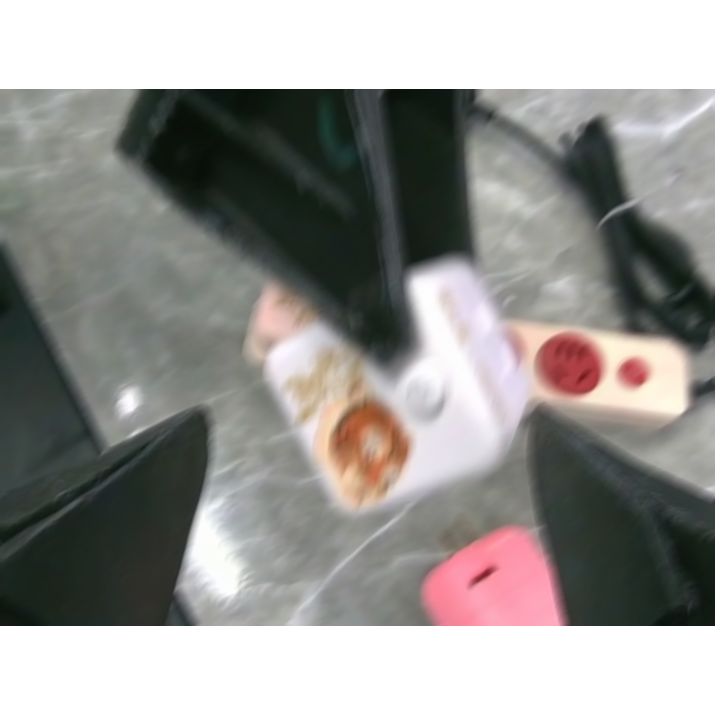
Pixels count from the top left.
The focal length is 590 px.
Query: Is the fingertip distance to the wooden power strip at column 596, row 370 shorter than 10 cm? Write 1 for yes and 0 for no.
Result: 0
